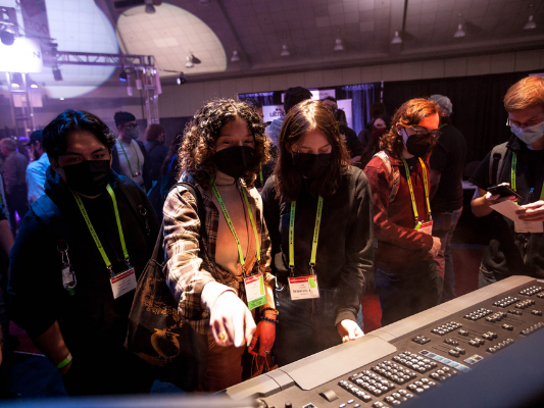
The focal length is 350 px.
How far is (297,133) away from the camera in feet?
4.97

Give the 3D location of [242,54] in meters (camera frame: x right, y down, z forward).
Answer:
(-0.83, -4.16, 9.60)

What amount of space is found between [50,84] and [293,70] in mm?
8329

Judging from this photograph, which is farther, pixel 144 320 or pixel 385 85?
pixel 385 85

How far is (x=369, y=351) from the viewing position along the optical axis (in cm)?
112

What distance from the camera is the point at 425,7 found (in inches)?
293

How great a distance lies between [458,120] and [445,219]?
706 cm

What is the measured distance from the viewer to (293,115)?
154 cm

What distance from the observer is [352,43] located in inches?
344

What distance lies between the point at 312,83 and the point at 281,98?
1.00 meters

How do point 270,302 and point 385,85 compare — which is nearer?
point 270,302

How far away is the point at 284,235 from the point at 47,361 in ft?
8.72

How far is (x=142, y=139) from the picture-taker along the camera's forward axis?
12.3 m

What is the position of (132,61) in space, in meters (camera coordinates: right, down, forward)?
(-3.45, -3.51, 8.42)

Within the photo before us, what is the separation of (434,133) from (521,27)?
7.84 m

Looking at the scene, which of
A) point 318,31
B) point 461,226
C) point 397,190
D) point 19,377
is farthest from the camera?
point 318,31

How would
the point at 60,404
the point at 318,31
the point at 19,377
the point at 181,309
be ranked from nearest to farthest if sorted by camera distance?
the point at 60,404
the point at 181,309
the point at 19,377
the point at 318,31

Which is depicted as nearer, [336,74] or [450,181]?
[450,181]

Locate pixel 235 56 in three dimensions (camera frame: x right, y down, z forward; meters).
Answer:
(-1.02, -4.08, 9.52)

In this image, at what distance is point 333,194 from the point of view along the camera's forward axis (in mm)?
1561

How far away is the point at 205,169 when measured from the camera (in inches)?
53.0

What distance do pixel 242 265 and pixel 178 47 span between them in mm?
10198

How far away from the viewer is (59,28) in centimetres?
938
